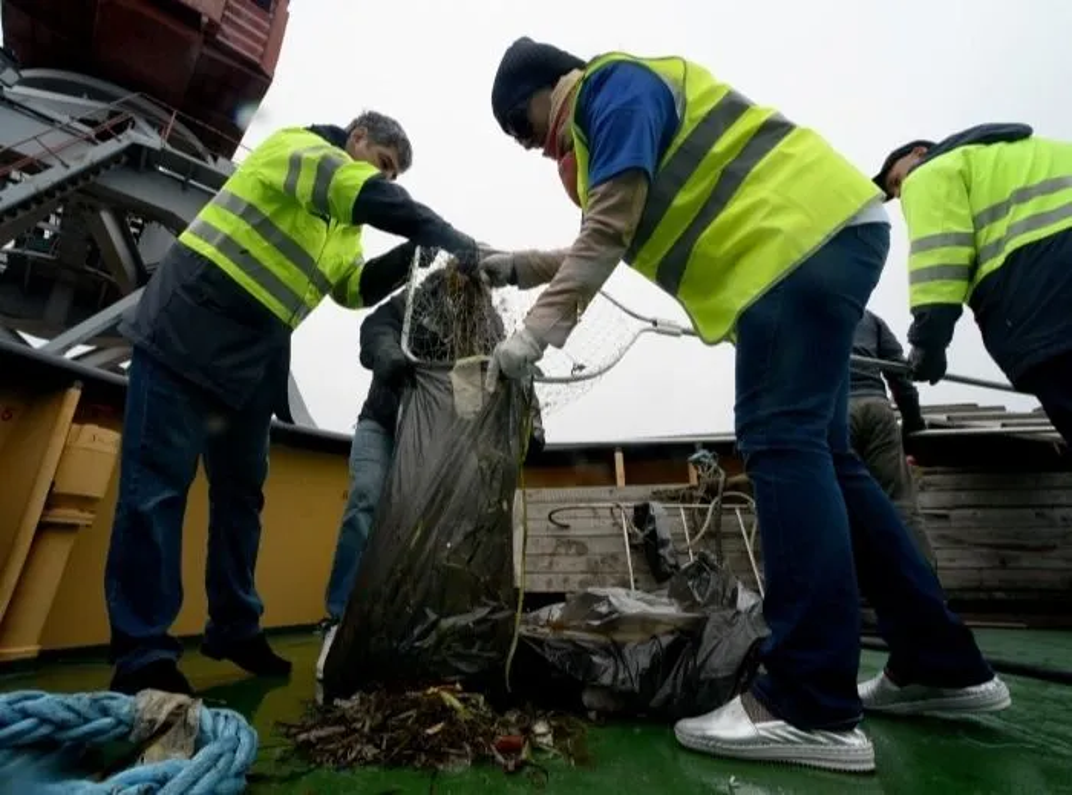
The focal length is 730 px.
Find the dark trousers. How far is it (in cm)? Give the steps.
Location: (832, 504)
Edges: (800, 265), (859, 716)
Size in pixels = √((859 − 800)² + (716 − 265)²) = 455 px
Physical size ≈ 74.4 cm
Depth = focal length × physical size ÷ size in pixels = 730 × 74.4 ÷ 455 = 119.4 cm
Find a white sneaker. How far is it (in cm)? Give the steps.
Location: (774, 742)
Edges: (674, 726), (873, 757)
Size in pixels = √((873 − 674)² + (757 − 726)²) = 201 px
Physical size ≈ 31.1 cm
Depth = focal length × physical size ÷ size in pixels = 730 × 31.1 ÷ 201 = 113.0 cm
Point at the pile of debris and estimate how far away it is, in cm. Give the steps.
Location: (434, 731)
Edges: (281, 728), (584, 734)
Size in pixels = √((584 − 281)² + (734 − 728)²) = 303 px
Physical size ≈ 48.7 cm
Depth = focal length × physical size ÷ size in pixels = 730 × 48.7 ÷ 303 = 117.3 cm
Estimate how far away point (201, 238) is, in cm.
168.3
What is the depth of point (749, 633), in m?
1.368
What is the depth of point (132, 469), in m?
1.525
